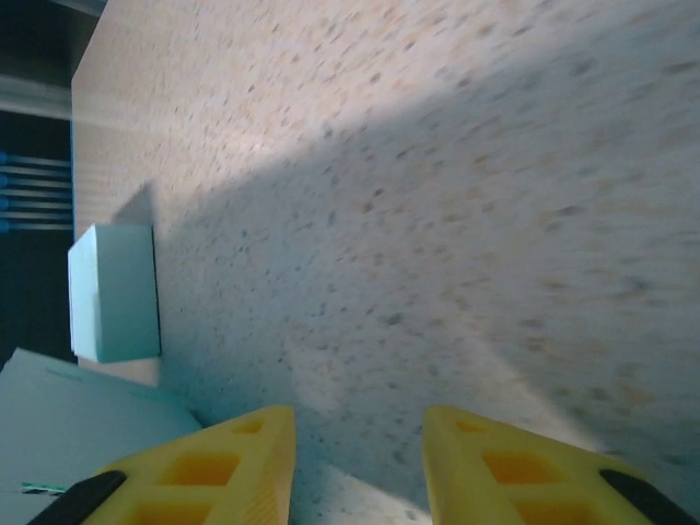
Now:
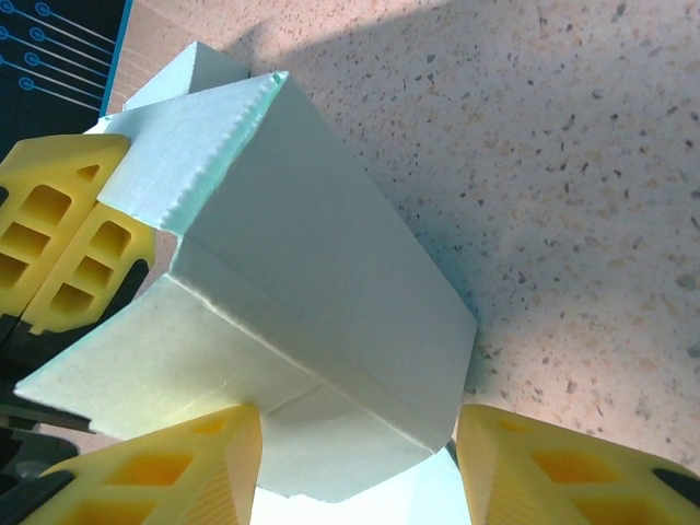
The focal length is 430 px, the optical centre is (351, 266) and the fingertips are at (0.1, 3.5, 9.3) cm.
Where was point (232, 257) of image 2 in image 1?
out of view
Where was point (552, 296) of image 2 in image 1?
[338, 457]
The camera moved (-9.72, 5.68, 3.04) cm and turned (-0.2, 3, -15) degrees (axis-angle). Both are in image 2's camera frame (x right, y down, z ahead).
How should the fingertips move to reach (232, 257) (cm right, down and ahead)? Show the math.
Match in image 1: out of view, so can't triangulate
Depth ≈ 7.3 cm
Right of the camera = (x − centre x) × depth ÷ focal length = (232 − 351) × 7.3 ÷ 430 = -2.0 cm
Down from the camera = (y − centre y) × depth ÷ focal length = (257 − 266) × 7.3 ÷ 430 = -0.2 cm
Offset = (right, down, depth) − fingertips = (-2.0, -0.2, 7.3) − (0.1, 3.5, 9.3) = (-2.1, -3.7, -2.0) cm
Between the fingers? no
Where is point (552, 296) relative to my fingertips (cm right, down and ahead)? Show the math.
Match in image 1: (338, 457)
Lens distortion: small
Without the rotation = (338, 457) rotated by (0.2, -3, 15) degrees = (267, 444)
Parallax in x = 267 − 552 = -285 px
Pixels from centre = 267 − 351 = -84 px
Depth = (focal length × move right − pixels from centre × move ahead) ÷ parallax = (430 × (-9.72) − (-84) × 3.04) ÷ (-285) = (-4179.6 − (-255.36)) ÷ (-285) = -3924.24 ÷ (-285) = 13.8 cm
Right of the camera = (x − centre x) × depth ÷ focal length = (552 − 351) × 13.8 ÷ 430 = 6.5 cm
Down from the camera = (y − centre y) × depth ÷ focal length = (296 − 266) × 13.8 ÷ 430 = 1.0 cm
Offset = (right, down, depth) − fingertips = (6.5, 1.0, 13.8) − (0.1, 3.5, 9.3) = (6.4, -2.5, 4.5) cm
Between the fingers? no
